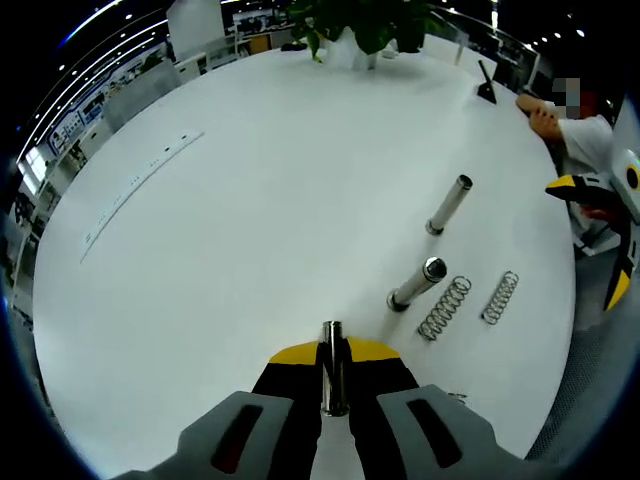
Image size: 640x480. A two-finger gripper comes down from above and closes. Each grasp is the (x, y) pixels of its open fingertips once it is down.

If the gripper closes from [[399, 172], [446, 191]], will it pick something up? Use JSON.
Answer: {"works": false, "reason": "slips"}

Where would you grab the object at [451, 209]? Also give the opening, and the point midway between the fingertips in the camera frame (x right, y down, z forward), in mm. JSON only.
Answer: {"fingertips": [[438, 188], [462, 227]], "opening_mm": 39, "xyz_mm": [94, -28, 144]}

